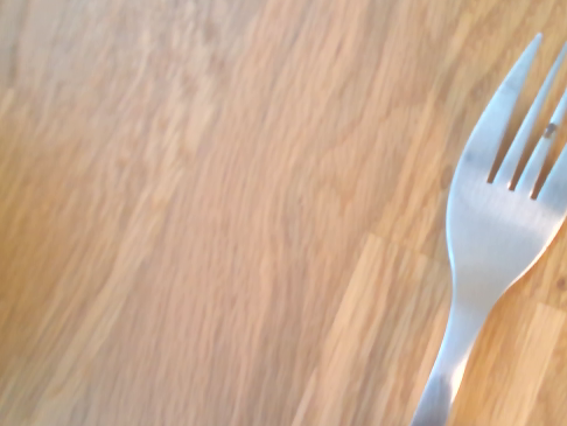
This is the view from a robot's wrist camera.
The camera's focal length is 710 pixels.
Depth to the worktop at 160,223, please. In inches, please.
7.6 inches, roughly.
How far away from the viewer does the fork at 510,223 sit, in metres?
I'd estimate 0.185 metres.
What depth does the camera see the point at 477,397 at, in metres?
I'd estimate 0.182 metres.
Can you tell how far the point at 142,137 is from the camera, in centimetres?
Maybe 19.7 centimetres.
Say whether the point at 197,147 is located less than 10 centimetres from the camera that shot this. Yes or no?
No.
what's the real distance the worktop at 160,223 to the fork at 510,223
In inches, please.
They're about 3.7 inches apart.
